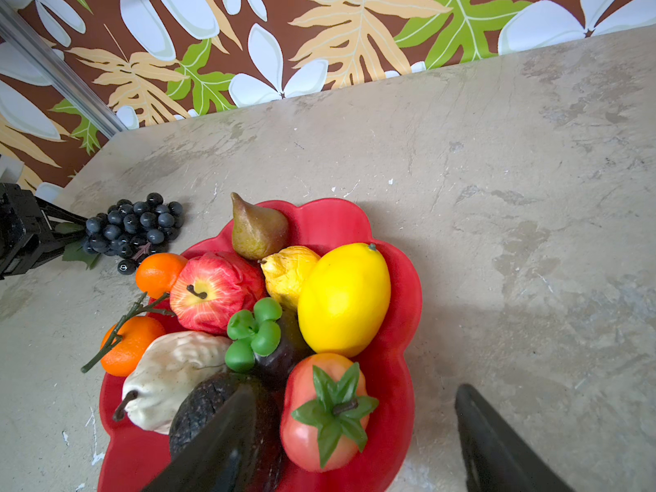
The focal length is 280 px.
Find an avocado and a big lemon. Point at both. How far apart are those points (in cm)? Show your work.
Avocado: pixel (202, 408), depth ≈ 15.4 cm
Big lemon: pixel (345, 298), depth ≈ 18.1 cm
Difference in the image plane ≈ 9.5 cm
Depth difference = 18.1 − 15.4 = 2.7 cm
Total distance = √(difference in the image plane² + depth difference²) = √(9.5² + 2.7²) = 9.9 cm
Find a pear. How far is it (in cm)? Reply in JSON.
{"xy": [255, 231], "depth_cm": 23.9}
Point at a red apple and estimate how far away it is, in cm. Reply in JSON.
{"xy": [211, 292], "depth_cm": 21.7}
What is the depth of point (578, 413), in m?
0.171
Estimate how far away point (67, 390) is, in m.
0.289
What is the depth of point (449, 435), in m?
0.183
